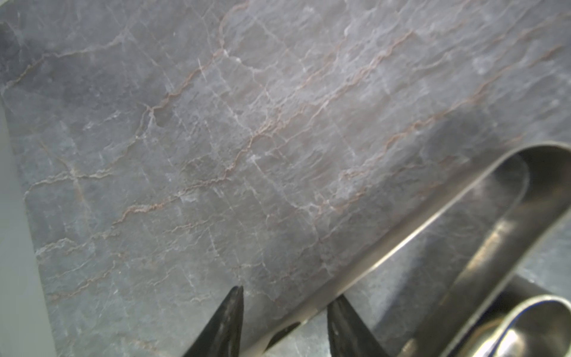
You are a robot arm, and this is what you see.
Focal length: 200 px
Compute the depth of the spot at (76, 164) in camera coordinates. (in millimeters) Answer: 127
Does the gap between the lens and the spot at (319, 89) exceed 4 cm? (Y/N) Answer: Y.
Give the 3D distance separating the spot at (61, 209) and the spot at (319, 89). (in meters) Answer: 0.178
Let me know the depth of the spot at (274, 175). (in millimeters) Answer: 99
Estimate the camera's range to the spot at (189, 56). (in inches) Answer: 4.2
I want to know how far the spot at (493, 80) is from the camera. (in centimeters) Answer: 7.8
